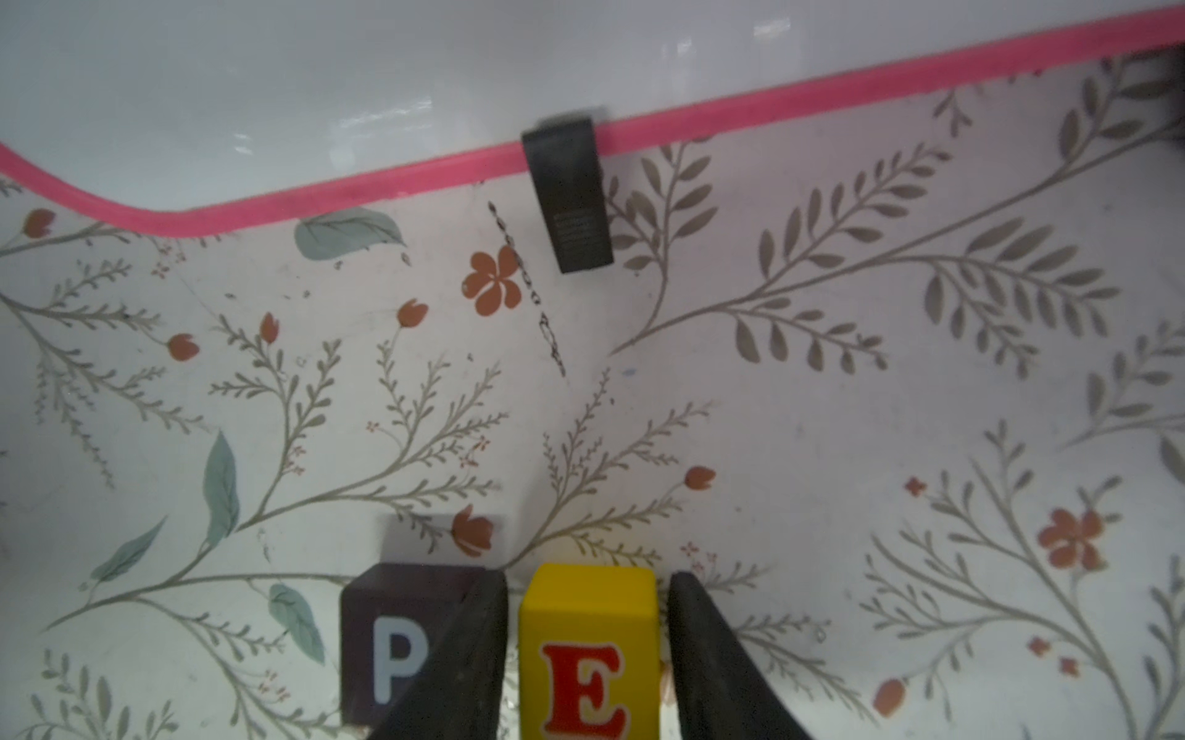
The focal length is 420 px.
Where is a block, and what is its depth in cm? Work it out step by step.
Pixel: (590, 607)
Endpoints: (519, 651), (658, 651)
Span in pixels = 658 - 519 = 139 px
Real span: about 2.8 cm
Depth = focal length * real span / span in pixels = 420 * 2.8 / 139 = 8.5 cm
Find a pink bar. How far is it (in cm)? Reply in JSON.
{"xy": [339, 196], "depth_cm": 8.8}
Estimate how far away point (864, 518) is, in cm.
9.6
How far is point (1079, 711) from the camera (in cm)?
9.0
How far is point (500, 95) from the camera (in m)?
0.075
